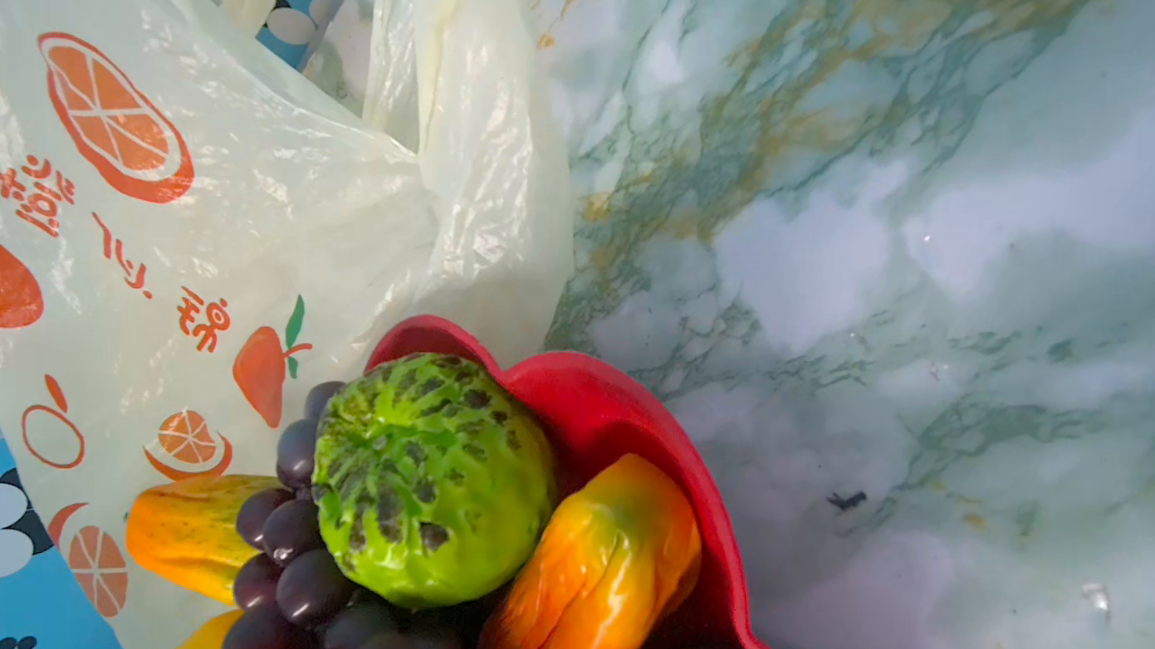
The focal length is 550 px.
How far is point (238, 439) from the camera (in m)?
0.27
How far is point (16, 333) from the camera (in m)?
0.27
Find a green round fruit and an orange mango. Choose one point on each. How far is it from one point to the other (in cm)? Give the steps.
Green round fruit: pixel (436, 460), depth ≈ 14.1 cm
Orange mango: pixel (608, 573), depth ≈ 13.5 cm
Difference in the image plane ≈ 5.1 cm
Depth difference = 14.1 - 13.5 = 0.6 cm
Distance = sqrt(difference in the image plane^2 + depth difference^2) = sqrt(5.1^2 + 0.6^2) = 5.1 cm
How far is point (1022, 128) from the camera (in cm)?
11.9
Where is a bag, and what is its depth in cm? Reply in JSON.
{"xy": [198, 231], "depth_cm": 23.3}
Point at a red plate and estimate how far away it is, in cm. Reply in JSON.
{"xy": [602, 415], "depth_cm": 14.4}
